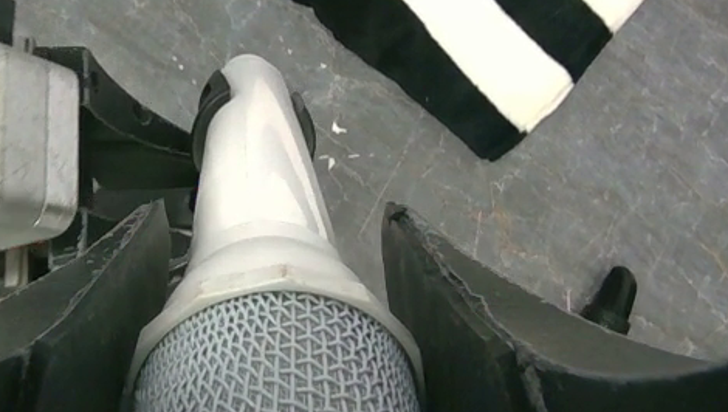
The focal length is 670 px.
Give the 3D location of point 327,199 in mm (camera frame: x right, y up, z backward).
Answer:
(-27, 6, -473)

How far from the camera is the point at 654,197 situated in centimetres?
54.2

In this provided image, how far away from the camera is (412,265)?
0.417ft

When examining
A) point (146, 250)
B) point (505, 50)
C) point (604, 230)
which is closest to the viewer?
point (146, 250)

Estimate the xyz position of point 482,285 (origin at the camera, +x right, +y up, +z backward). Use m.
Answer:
(0.017, -0.011, -0.102)

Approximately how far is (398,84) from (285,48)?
8.6 cm

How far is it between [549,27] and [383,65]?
4.83 inches

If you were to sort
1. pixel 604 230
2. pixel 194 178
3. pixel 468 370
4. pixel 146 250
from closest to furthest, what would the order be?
pixel 468 370 < pixel 146 250 < pixel 194 178 < pixel 604 230

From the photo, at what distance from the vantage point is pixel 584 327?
0.09 m

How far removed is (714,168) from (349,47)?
30.7 centimetres

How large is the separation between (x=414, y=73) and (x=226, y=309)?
0.39 m

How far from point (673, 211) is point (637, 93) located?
94mm

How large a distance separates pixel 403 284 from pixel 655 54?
18.97 inches

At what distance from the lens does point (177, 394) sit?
0.10 m

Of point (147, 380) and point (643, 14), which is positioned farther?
point (643, 14)

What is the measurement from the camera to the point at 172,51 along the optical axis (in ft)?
1.46

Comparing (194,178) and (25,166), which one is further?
(194,178)

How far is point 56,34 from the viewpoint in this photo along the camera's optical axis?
1.387 ft

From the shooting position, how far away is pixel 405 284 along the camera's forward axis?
0.13 metres

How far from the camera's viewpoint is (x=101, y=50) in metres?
0.43

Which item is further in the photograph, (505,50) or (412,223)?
(505,50)

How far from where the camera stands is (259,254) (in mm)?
115

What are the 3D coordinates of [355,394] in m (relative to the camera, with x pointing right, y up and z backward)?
(-0.002, -0.026, -0.096)
